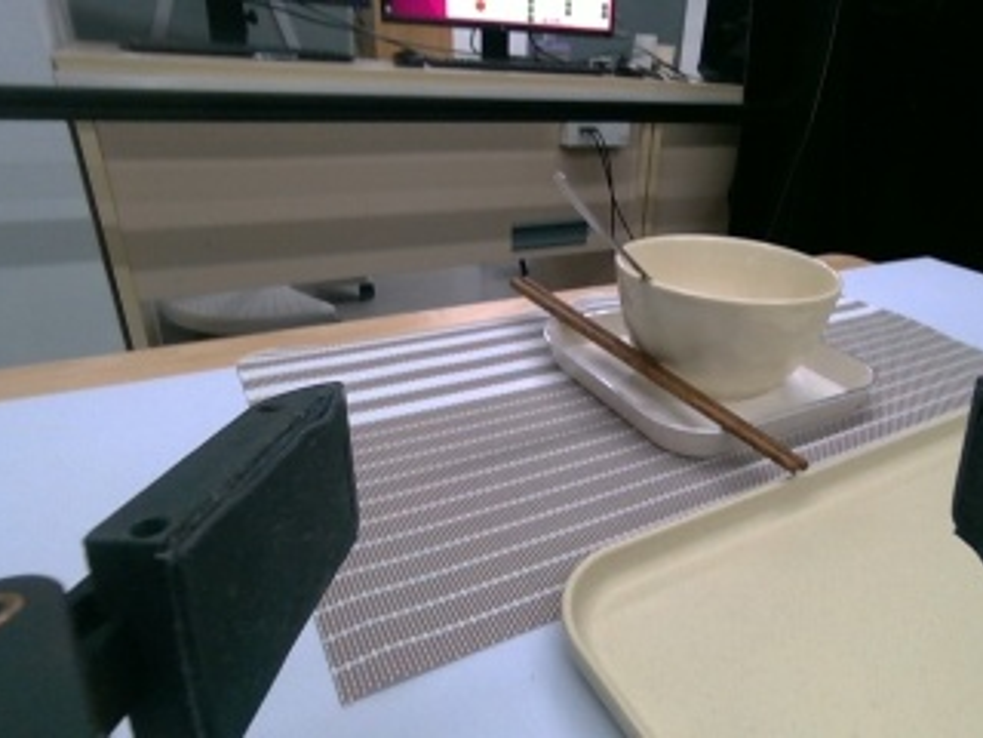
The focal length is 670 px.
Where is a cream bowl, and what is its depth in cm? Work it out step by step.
Location: (729, 312)
Edge pixels: (623, 305), (821, 329)
Size in pixels = √((821 - 623)² + (329 - 305)²) = 199 px
Actual size ≈ 10.0 cm
Depth = focal length × actual size / size in pixels = 670 × 10.0 / 199 = 33.7 cm
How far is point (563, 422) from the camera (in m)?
0.33
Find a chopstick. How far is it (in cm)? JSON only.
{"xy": [643, 364], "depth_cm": 34.1}
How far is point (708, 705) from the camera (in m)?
0.19
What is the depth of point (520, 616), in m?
0.22
